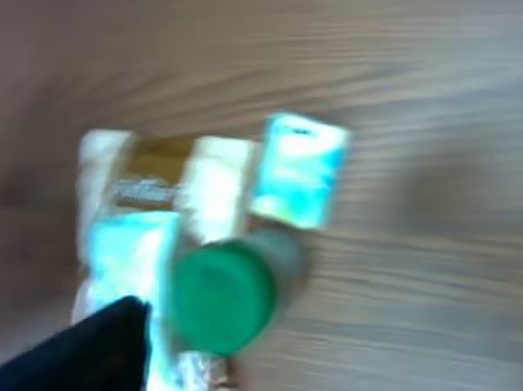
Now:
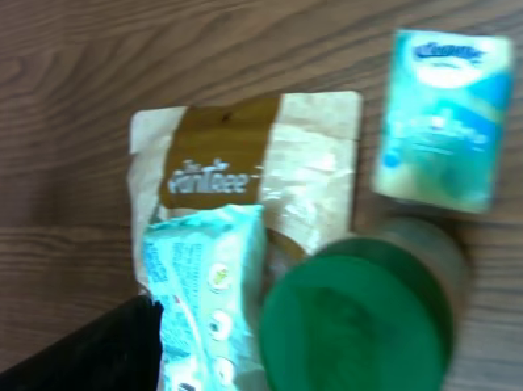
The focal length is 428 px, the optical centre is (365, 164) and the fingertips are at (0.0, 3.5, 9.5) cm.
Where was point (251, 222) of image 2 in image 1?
[169, 224]
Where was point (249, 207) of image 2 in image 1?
[168, 214]
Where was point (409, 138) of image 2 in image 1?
[273, 180]
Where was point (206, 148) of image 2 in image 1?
[141, 167]
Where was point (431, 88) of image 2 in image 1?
[289, 152]
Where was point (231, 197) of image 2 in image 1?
[157, 203]
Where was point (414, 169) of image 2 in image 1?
[273, 199]
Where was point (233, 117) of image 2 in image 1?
[160, 149]
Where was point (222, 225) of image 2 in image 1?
[150, 224]
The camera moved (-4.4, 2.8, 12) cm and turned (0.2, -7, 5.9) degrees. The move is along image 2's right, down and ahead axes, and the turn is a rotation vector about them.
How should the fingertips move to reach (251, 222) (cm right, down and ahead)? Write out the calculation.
Match in image 1: (169, 224)
Lens distortion: small, but the parallax is too slight for a reliable depth
Depth by eye: about 18.0 cm
Right of the camera = (x - centre x) * depth / focal length = (251 - 365) * 18.0 / 428 = -4.8 cm
Down from the camera = (y - centre y) * depth / focal length = (222 - 164) * 18.0 / 428 = 2.4 cm
From the fingertips = (right, down, depth) - fingertips = (-4.8, 2.4, 18.0) - (0.0, 3.5, 9.5) = (-4.8, -1.1, 8.5) cm
Would the fingertips close on that exact spot? no
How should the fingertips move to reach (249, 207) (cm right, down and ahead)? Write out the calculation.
Match in image 1: (168, 214)
Lens distortion: small
Without the rotation = (168, 214) rotated by (-0.2, 7, -5.9) degrees = (234, 230)
Disparity in y = 230 - 207 = 23 px
Pixels from centre = 230 - 164 = 66 px
Depth = (focal length * move down - pixels from centre * move ahead) / disparity = (428 * 2.8 - 66 * 12) / 23 = (1198.4 - 792) / 23 = 406.4 / 23 = 17.7 cm
Right of the camera = (x - centre x) * depth / focal length = (249 - 365) * 17.7 / 428 = -4.8 cm
Down from the camera = (y - centre y) * depth / focal length = (207 - 164) * 17.7 / 428 = 1.8 cm
From the fingertips = (right, down, depth) - fingertips = (-4.8, 1.8, 17.7) - (0.0, 3.5, 9.5) = (-4.8, -1.7, 8.2) cm
Would the fingertips close on that exact spot? no
